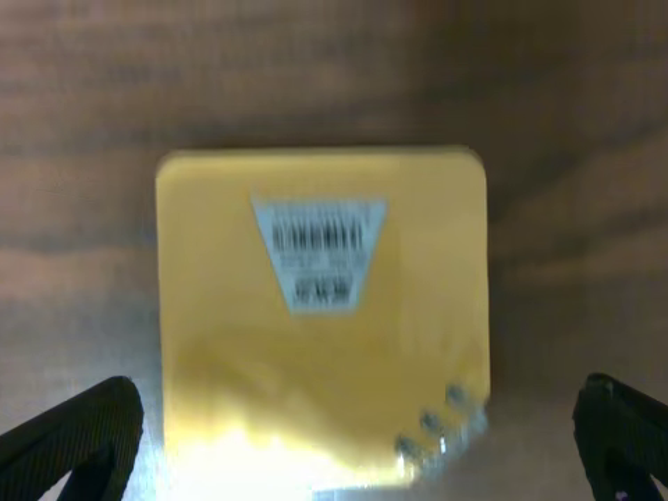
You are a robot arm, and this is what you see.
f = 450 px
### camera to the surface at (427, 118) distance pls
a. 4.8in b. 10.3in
a

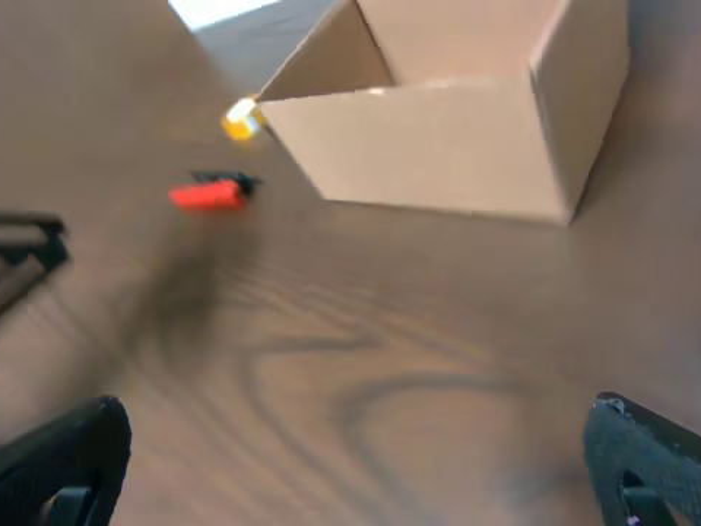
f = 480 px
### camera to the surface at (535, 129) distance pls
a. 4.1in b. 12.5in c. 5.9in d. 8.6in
d

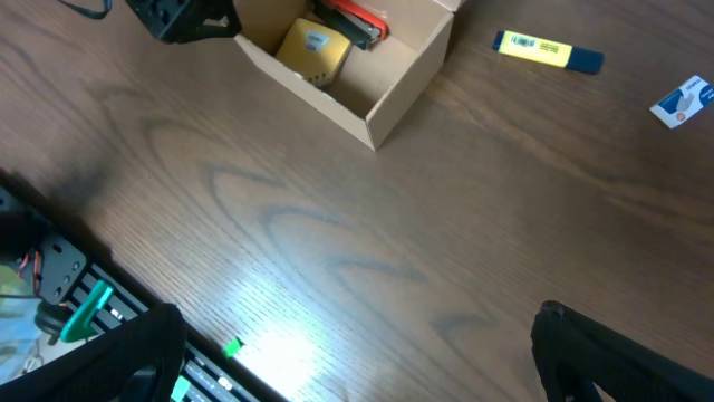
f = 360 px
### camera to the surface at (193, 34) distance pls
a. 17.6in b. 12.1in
b

